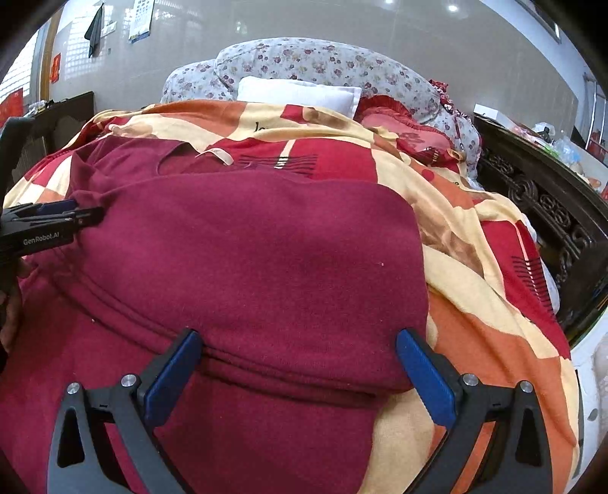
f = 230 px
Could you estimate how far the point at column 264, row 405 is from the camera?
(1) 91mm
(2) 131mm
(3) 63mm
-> 1
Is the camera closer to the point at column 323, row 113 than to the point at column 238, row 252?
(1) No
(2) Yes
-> 1
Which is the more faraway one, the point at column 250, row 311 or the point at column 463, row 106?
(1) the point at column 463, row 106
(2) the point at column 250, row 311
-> 1
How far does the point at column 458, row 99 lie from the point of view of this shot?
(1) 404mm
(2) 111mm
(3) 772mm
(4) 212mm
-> 3
